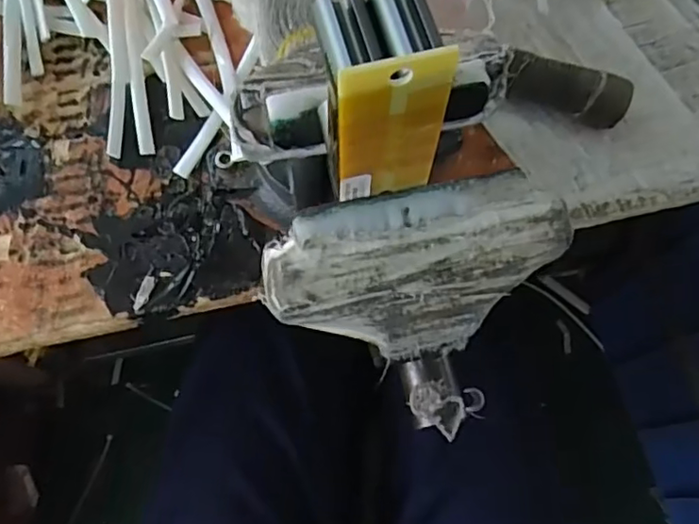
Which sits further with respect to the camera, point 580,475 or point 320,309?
point 580,475

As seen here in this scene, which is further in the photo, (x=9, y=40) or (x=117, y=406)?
(x=117, y=406)

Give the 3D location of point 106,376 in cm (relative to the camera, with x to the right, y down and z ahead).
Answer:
(-42.6, 20.0, 104.7)

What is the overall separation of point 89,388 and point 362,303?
0.964 m

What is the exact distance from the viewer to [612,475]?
46.12 inches

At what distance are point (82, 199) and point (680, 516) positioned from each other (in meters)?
1.100

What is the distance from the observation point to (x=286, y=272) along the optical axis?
0.198m

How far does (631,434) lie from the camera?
1147 mm

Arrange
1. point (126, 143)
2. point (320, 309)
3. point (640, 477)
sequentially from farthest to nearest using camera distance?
point (640, 477) → point (126, 143) → point (320, 309)

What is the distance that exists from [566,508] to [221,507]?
0.995 meters

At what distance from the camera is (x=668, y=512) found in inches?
42.39

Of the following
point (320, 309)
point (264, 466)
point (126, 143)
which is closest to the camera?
point (320, 309)

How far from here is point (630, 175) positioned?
365mm

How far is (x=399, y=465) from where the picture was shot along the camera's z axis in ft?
1.487

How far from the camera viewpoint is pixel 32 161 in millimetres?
345

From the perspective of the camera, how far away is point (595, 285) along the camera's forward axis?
1.187 m

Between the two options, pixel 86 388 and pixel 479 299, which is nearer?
pixel 479 299

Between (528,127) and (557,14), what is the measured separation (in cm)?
9.3

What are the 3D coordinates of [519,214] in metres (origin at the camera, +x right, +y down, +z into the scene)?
(0.058, -0.016, 0.207)

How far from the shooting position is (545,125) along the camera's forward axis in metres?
0.371

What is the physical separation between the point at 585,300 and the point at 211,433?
0.978m

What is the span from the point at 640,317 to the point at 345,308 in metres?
0.977

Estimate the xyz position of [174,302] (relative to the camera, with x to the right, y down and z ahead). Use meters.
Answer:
(-0.094, 0.022, 0.323)
